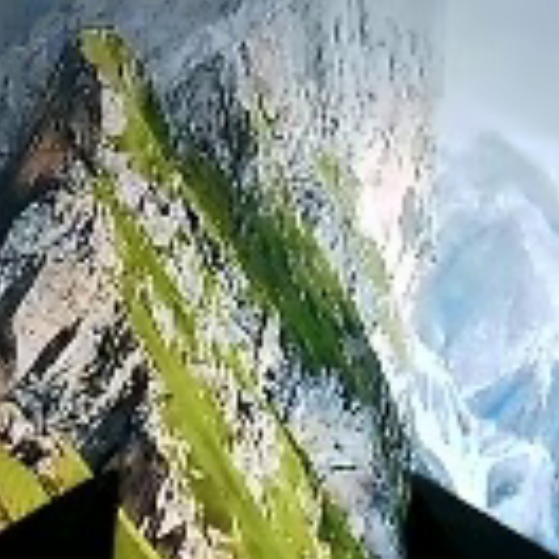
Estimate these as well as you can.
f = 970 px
Q: How far away from the viewer does the spot at pixel 501,404 sit?
A: 0.481 metres.
Q: Can you tell me whether the spot at pixel 480,527 or the spot at pixel 112,48 is closer to the camera?
A: The spot at pixel 480,527.
Q: 0.6 metres — is the spot at pixel 366,340 closer than that to the camera?
A: Yes.
Q: At what distance from the camera does the spot at pixel 167,69 appear?
A: 0.553 metres.
Q: What depth would a depth sensor at the camera report for the spot at pixel 23,74?
A: 0.561 metres.
Q: Distance of the spot at pixel 150,141 from camera < 0.27 metres?
A: No.
